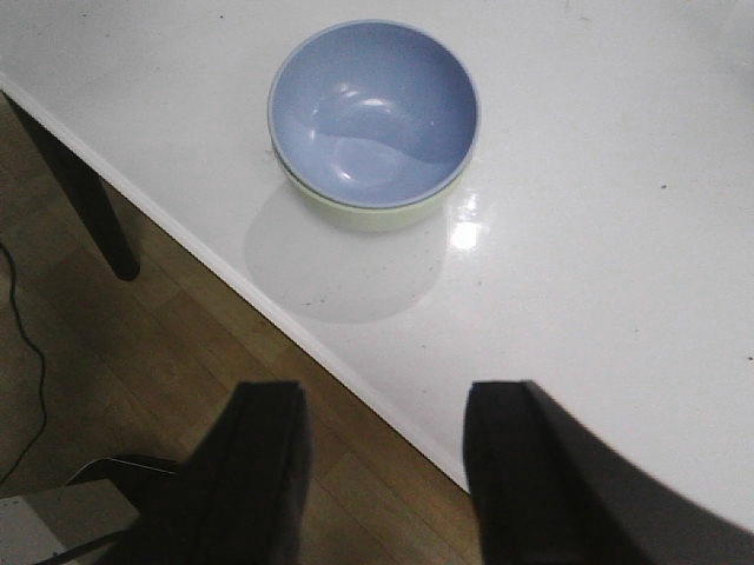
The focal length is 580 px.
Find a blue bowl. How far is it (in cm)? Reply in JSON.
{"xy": [372, 118], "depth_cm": 42.8}
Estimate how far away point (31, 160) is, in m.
1.37
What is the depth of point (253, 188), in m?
0.43
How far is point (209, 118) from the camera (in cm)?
45.9
